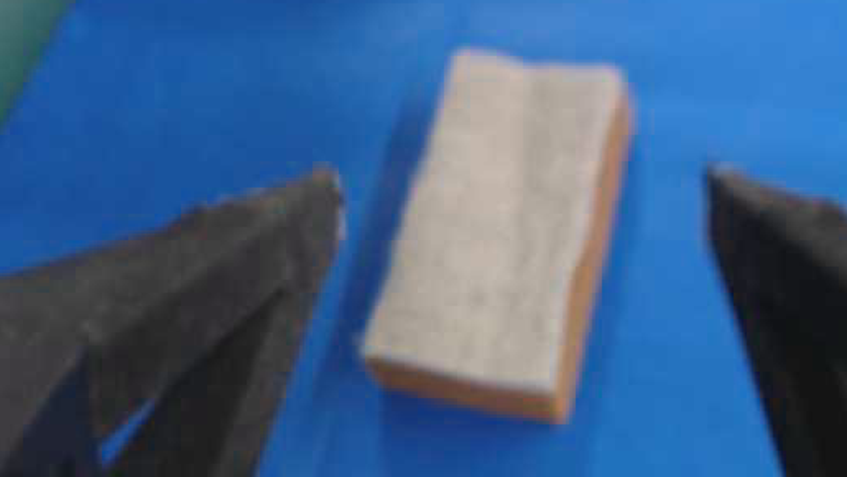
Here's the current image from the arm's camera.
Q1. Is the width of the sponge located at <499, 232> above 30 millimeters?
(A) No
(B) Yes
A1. (B) Yes

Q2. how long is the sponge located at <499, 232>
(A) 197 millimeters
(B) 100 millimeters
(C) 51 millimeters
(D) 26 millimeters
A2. (B) 100 millimeters

